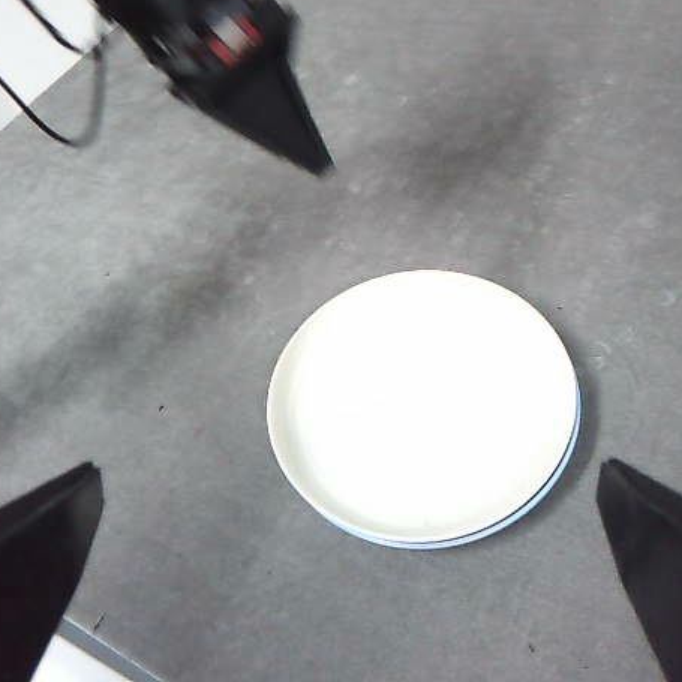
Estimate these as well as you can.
Is the thin blue crescent at (510, 522) beyond where the jaws end up after a 5.9in advance along their pointing direction? (yes/no)
yes
find the forward offset of the white plate at (424, 406) from the fingertips along the gripper's pointing direction
Use inches. Use a full sentence.
The along-axis distance from the fingertips to the white plate at (424, 406) works out to 12.2in.
Looking at the gripper, is the thin blue crescent at (510, 522) off to its left or its right? Use a full sentence.
Measured against the claw, the thin blue crescent at (510, 522) lies right.
Identify whether the end effector should move up or down in the wrist image to point at the thin blue crescent at (510, 522). Use a full sentence.
In the wrist camera image, pointing straight at the thin blue crescent at (510, 522) requires the gripper to move down.
Which way is the white plate at (424, 406) from the fingertips, left or right, and how far? Use inches. Use a full sentence.
Seen from the wrist camera, the white plate at (424, 406) is offset from the fingertips by 2.1in to the right.
